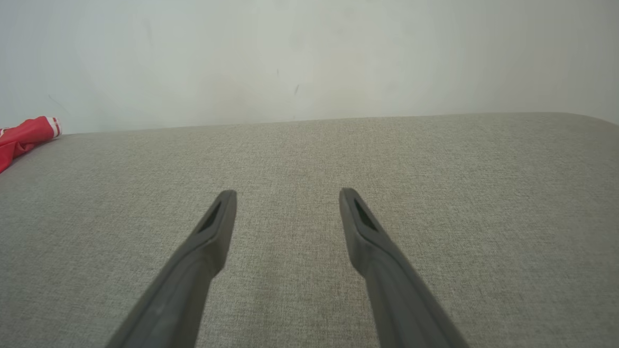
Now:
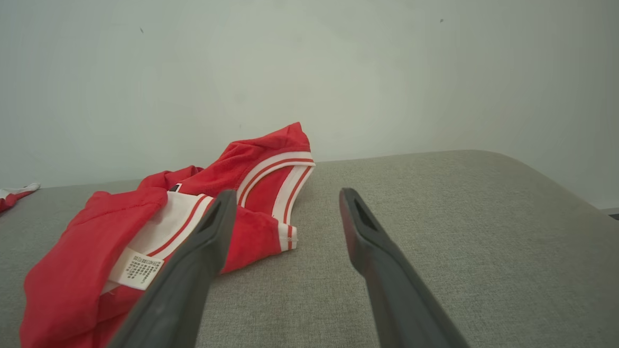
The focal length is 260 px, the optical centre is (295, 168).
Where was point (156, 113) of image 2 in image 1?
[183, 54]
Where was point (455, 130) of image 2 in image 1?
[540, 89]
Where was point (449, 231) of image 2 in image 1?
[581, 216]
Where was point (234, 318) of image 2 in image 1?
[295, 316]
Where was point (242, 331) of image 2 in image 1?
[309, 338]
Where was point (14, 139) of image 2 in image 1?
[33, 82]
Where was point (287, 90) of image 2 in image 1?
[339, 28]
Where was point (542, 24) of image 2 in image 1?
out of view
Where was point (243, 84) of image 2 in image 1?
[285, 19]
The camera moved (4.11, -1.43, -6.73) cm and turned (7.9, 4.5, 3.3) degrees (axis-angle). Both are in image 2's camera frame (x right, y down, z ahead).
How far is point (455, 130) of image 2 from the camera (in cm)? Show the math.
Same point in image 1: (540, 89)
Lens distortion: too large to triangulate
Depth by eye ≈ 54.0 cm
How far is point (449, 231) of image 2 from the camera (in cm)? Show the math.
Same point in image 1: (581, 216)
Lens distortion: too large to triangulate
Depth by eye ≈ 25.2 cm
